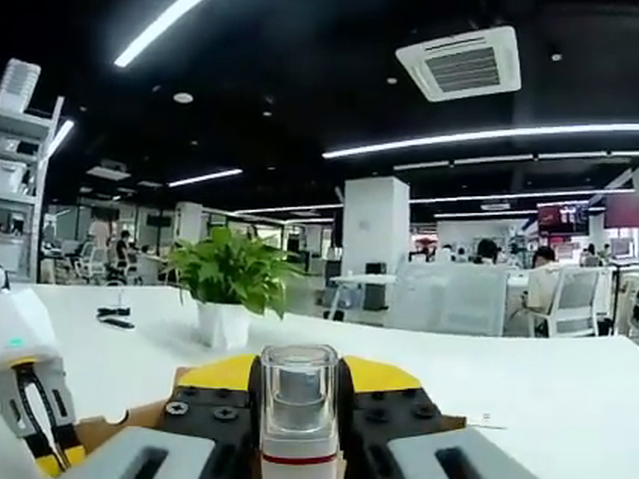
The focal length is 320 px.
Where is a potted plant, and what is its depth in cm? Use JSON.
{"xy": [230, 272], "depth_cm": 78.6}
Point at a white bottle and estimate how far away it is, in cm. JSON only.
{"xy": [298, 423], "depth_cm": 8.8}
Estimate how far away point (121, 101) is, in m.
3.364
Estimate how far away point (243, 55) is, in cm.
264.6
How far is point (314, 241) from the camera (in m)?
5.098
